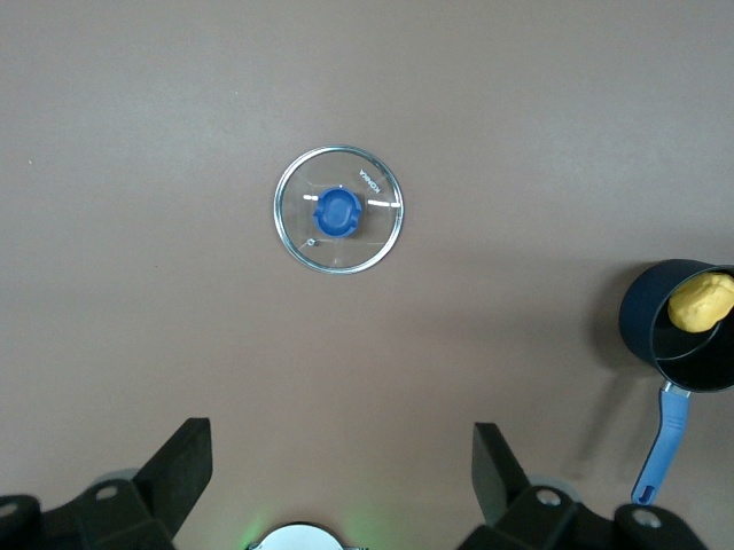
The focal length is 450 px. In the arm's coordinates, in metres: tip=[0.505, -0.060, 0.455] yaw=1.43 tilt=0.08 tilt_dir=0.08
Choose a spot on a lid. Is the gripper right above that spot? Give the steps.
Lid: at (337, 209)
Spot straight below the gripper: (357, 269)
Gap right in the picture: about -0.020 m
Gap up in the picture: about 0.084 m
Picture right, in the arm's axes = (cos(yaw), sin(yaw)) = (cos(1.43), sin(1.43)) = (0.140, 0.990)
Picture up, in the arm's axes = (-sin(yaw), cos(yaw)) = (-0.990, 0.140)
Move = gap right * picture right + gap up * picture up = -0.020 * (0.140, 0.990) + 0.084 * (-0.990, 0.140) = (-0.086, -0.008) m
Goal = tip + move = (0.505, -0.060) + (-0.086, -0.008) = (0.419, -0.068) m
Distance to move = sqrt((-0.086)^2 + (-0.008)^2) = 0.086 m
Lined up (within 0.02 m)? 0.086 >= 0.02, so no
